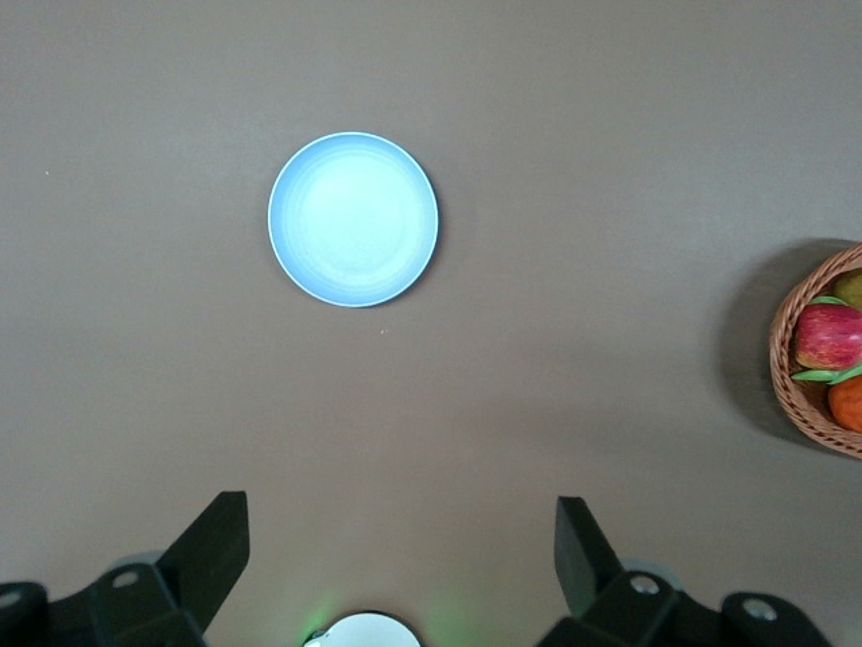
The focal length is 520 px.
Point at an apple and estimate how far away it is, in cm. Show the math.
Position in the image: (827, 336)
Edge pixels: (828, 303), (828, 368)
Span in the image = 368 - 303 = 65 px
Actual span ≈ 6.8 cm
Depth = focal length × actual span / span in the image = 520 × 6.8 / 65 = 54.4 cm
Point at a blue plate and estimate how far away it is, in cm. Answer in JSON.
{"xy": [353, 219], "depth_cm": 61.8}
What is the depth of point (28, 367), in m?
0.68
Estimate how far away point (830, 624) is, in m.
0.69
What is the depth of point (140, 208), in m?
0.64
